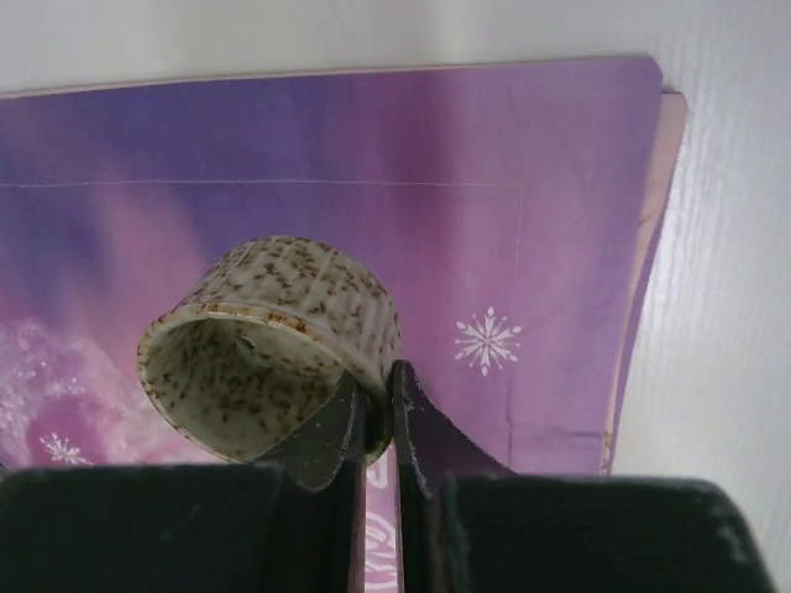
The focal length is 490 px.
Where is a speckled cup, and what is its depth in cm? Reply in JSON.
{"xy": [253, 351], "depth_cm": 16.3}
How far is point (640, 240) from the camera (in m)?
0.200
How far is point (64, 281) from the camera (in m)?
0.281
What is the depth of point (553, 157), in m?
0.192
